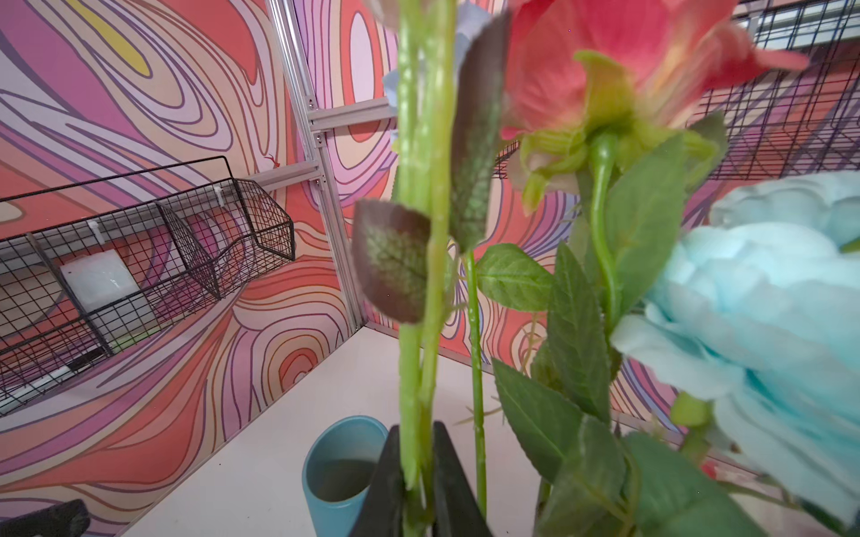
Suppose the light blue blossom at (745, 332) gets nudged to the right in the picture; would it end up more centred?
no

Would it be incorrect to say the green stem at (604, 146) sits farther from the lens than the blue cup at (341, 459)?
yes

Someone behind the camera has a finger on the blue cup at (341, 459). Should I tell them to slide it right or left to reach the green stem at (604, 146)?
right

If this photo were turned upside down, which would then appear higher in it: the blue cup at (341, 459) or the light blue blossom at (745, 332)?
the blue cup

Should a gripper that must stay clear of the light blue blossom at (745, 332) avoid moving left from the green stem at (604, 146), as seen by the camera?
no

